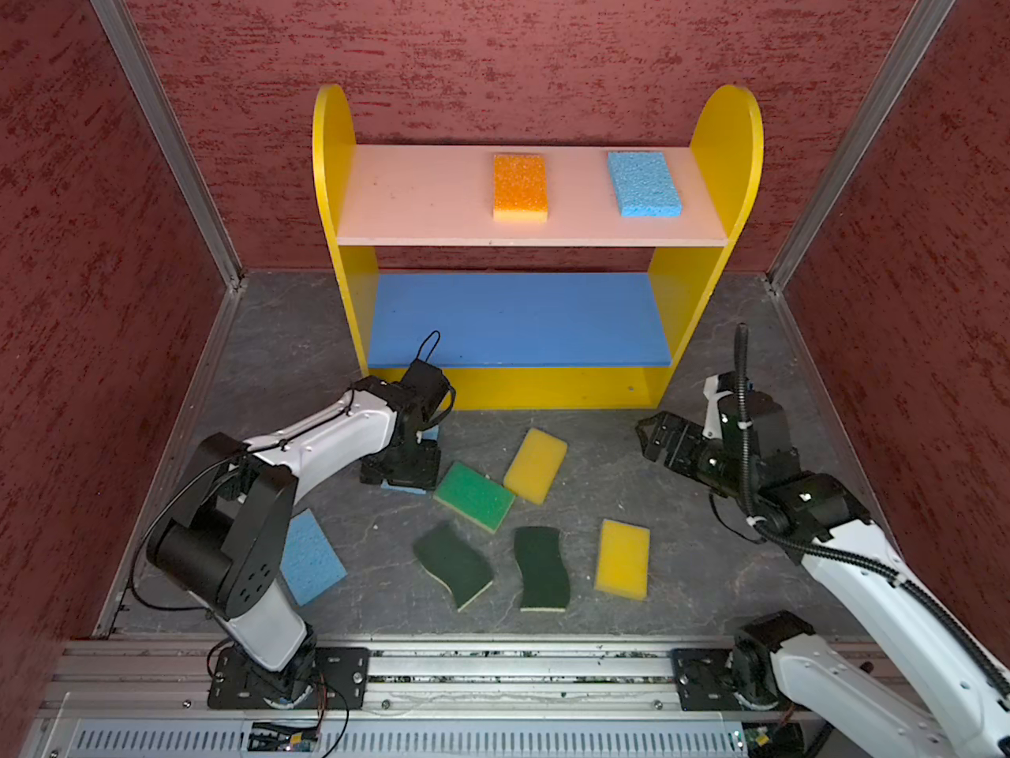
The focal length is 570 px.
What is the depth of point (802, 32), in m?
0.87
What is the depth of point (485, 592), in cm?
82.8
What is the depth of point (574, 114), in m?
0.97
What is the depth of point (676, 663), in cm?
76.5
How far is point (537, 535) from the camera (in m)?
0.88
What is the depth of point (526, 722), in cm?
73.8
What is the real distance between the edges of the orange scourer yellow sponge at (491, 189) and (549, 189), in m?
0.08
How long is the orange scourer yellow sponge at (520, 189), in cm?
11.7
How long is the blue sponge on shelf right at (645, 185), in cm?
12.1
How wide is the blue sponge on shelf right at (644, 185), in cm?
8.3
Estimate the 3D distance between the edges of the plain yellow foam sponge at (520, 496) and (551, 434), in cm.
11.6
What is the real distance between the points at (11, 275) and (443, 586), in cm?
68.6
